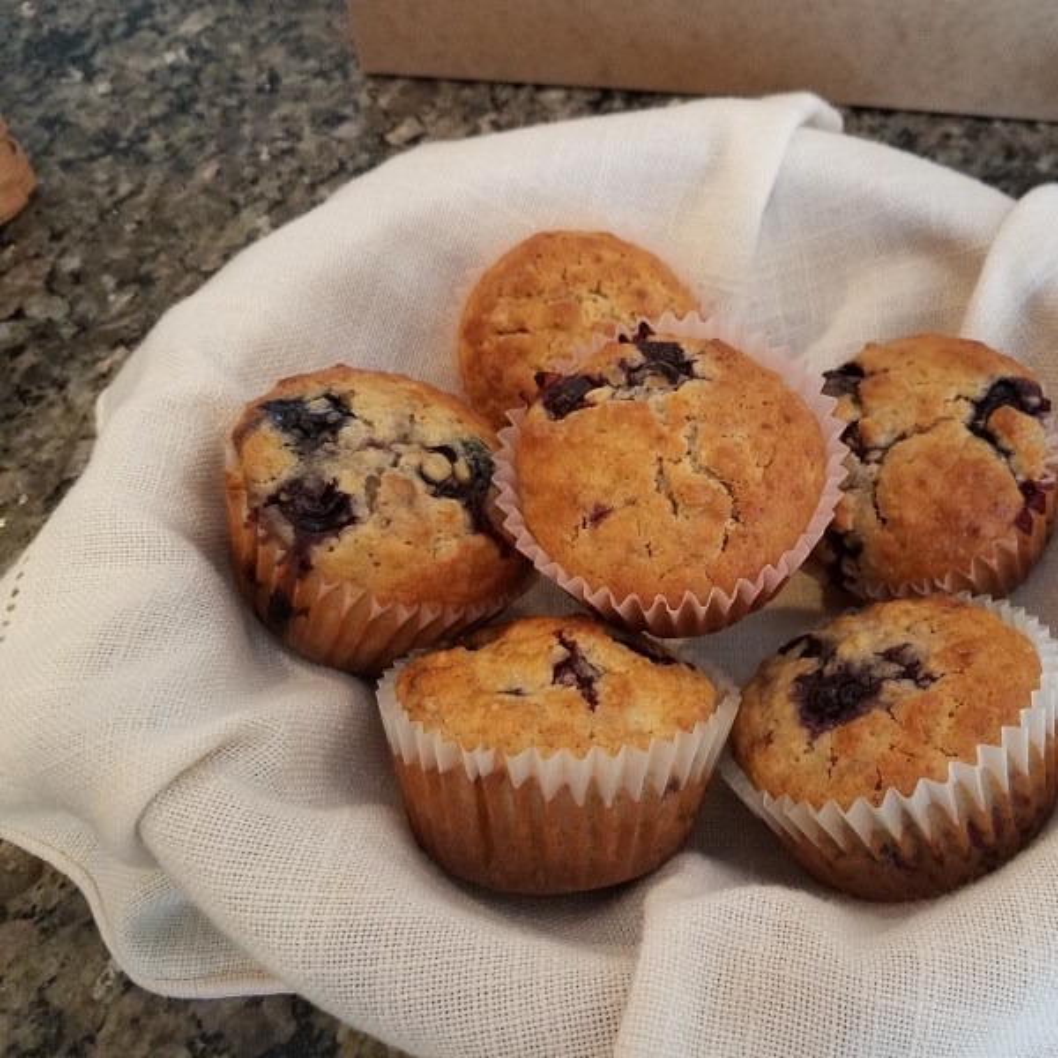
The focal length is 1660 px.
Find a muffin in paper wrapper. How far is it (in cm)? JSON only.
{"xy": [551, 799], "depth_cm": 32.7}
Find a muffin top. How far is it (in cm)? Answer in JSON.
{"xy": [556, 690], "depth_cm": 33.3}
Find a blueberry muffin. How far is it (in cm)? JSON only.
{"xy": [552, 753], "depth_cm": 32.3}
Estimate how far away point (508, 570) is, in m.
0.370
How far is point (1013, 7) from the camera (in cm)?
44.1
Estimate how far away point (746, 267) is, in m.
0.424
